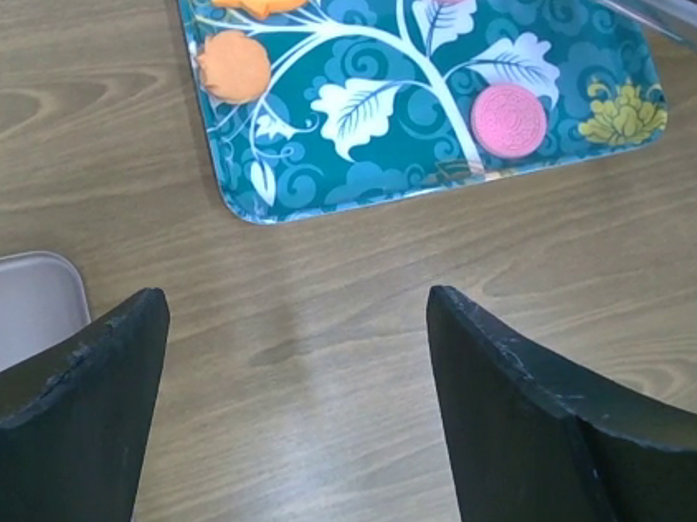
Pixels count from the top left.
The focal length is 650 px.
Compared with the left side of the image, does the right side show less or more of the pink cookie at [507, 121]?
more

Should a planner that only sees the left half of the picture be able to grasp the pink cookie?
no

